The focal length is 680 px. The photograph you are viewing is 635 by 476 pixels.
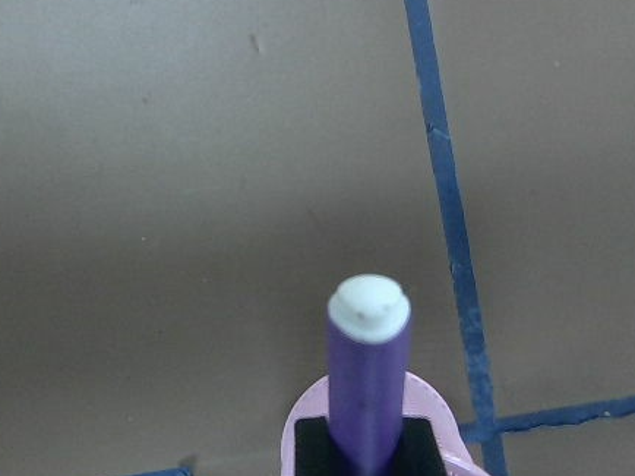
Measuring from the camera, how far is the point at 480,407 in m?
0.316

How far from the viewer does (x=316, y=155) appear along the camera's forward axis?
0.304 meters

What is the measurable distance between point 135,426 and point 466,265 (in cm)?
17.0

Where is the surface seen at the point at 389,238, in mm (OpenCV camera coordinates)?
(33, 0, 308)

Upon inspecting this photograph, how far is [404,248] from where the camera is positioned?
0.309 meters

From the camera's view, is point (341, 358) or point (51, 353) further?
point (51, 353)

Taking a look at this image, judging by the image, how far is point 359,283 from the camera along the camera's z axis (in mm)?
131

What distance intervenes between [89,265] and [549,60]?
0.742ft

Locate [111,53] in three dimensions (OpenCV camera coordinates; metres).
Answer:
(-0.092, -0.082, 0.299)

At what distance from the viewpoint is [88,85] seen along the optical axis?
0.986 ft

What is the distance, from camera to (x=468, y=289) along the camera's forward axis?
1.019ft

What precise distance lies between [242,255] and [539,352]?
0.468 feet

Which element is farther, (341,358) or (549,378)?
(549,378)

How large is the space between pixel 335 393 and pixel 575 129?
0.214 meters

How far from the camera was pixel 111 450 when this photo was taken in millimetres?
319

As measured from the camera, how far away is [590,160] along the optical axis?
11.98 inches

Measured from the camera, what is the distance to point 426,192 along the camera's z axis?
30.6 centimetres

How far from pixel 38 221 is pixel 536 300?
0.229 meters

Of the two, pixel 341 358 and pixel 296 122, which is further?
pixel 296 122

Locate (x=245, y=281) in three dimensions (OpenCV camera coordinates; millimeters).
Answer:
(-33, 20, 310)

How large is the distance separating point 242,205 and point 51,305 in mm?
99
